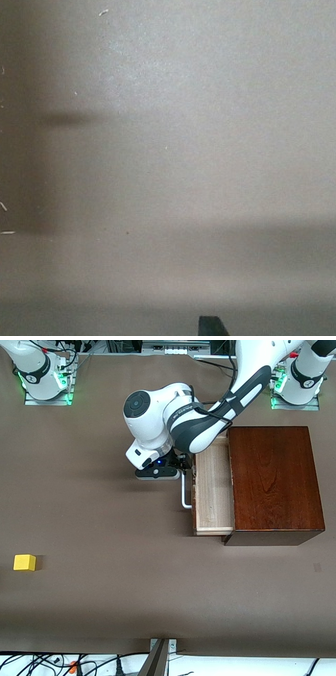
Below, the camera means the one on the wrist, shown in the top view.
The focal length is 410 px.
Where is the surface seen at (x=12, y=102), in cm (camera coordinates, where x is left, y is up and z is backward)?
(10.9, 4.6, -27.2)

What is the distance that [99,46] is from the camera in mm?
266

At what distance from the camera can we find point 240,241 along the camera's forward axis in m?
0.27

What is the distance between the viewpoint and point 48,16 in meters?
0.27

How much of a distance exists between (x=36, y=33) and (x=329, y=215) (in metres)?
0.22

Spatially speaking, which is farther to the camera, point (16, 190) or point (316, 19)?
point (16, 190)

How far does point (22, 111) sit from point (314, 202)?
0.20 m

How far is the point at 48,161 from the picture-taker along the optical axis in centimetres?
27.4

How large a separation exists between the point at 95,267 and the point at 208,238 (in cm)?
8.0

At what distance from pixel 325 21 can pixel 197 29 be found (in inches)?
2.91

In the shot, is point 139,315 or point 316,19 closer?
point 316,19

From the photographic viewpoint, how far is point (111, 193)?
273 mm

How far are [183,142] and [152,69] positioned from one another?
5.1 centimetres

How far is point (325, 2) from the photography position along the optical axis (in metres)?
0.26

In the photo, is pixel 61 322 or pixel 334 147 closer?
pixel 334 147

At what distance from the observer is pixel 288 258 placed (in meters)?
0.27

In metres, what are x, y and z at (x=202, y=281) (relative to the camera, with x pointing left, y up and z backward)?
(-0.022, -0.075, -0.273)

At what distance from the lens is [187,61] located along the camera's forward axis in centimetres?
26.3

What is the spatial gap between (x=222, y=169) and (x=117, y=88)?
8.7 centimetres

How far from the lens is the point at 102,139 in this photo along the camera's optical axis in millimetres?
270

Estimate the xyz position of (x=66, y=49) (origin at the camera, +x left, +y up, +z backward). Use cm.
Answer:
(6.9, 8.0, -26.7)
